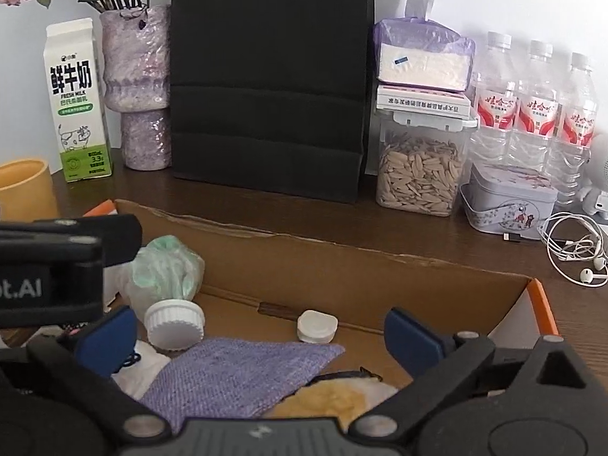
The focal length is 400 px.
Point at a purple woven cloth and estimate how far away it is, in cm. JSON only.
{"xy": [240, 376], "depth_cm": 21.3}
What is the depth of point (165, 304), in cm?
24.8
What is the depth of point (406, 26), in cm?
34.6
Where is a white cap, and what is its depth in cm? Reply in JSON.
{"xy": [175, 326], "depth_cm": 24.2}
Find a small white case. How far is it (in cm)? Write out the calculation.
Position in the image: (317, 326)
Edges: (296, 323), (335, 333)
Span in pixels = sqrt((335 - 296)^2 + (333 - 323)^2) = 40 px
Real span ≈ 2.8 cm
Distance = focal length * real span / span in pixels = 400 * 2.8 / 40 = 28.0 cm
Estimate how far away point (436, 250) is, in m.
0.38
